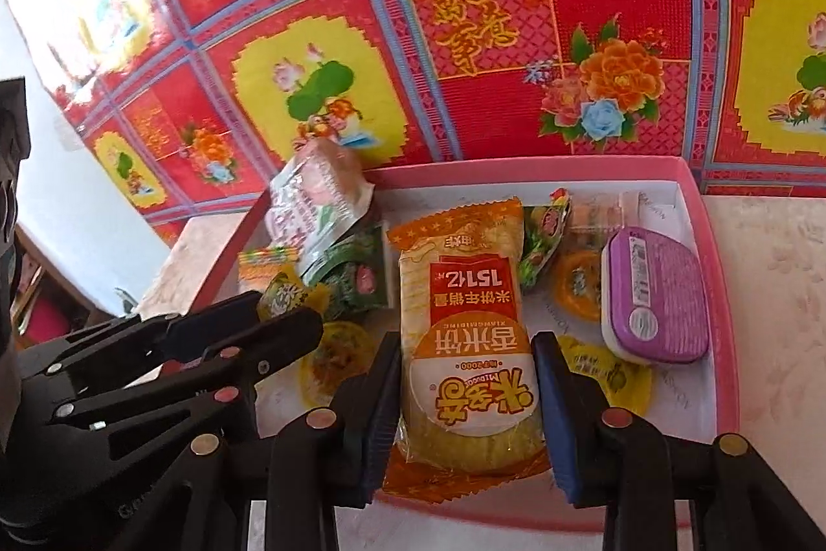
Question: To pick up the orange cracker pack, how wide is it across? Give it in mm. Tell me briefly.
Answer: In reality, the orange cracker pack is 35 millimeters wide.

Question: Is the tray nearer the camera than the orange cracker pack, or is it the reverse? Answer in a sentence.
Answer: Of the tray and the orange cracker pack, nearest the camera position is the orange cracker pack.

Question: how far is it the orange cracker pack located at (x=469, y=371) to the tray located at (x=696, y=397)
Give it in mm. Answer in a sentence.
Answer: A straight line from the orange cracker pack located at (x=469, y=371) to the tray located at (x=696, y=397) would be 102 millimeters long.

